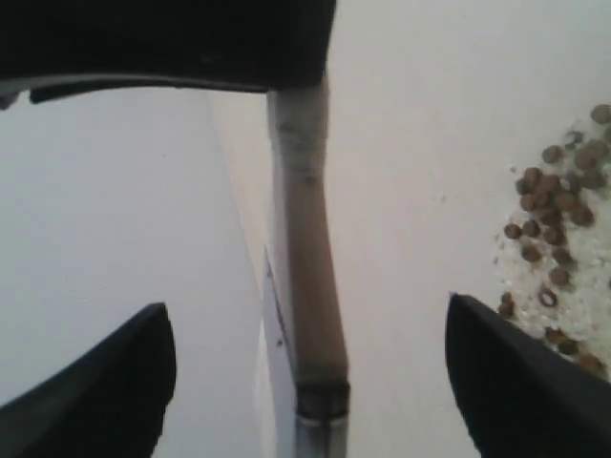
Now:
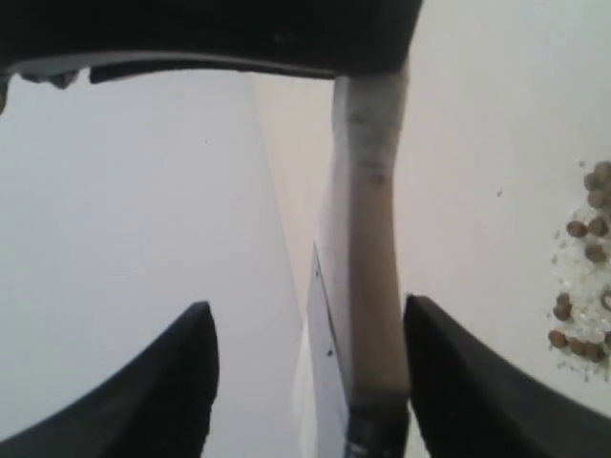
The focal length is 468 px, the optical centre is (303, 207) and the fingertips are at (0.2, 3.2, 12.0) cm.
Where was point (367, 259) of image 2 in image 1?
[303, 251]
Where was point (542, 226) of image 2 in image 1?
[482, 228]
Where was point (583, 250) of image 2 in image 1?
[520, 251]
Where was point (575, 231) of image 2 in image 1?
[512, 233]
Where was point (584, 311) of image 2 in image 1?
[525, 308]
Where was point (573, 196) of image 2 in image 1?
[507, 200]
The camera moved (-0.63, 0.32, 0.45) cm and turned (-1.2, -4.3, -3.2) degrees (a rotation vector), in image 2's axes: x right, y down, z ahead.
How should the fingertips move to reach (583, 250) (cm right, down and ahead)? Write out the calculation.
Same point in image 1: (520, 251)
Lens distortion: small, but the shift is too small to rely on once the turn is undone
Estimated depth ~ 20.3 cm
Right of the camera ~ 12.0 cm
Down from the camera ~ 1.8 cm
From the fingertips = (right, down, depth) - fingertips = (12.0, 1.8, 20.3) - (0.2, 3.2, 12.0) = (11.8, -1.4, 8.3) cm
Between the fingers? no
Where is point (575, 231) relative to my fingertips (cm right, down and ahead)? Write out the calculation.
Same point in image 1: (512, 233)
Lens distortion: small, but the shift is too small to rely on once the turn is undone
Estimated depth ~ 20.5 cm
Right of the camera ~ 11.7 cm
Down from the camera ~ 1.0 cm
From the fingertips = (right, down, depth) - fingertips = (11.7, 1.0, 20.5) - (0.2, 3.2, 12.0) = (11.5, -2.2, 8.5) cm
Between the fingers? no
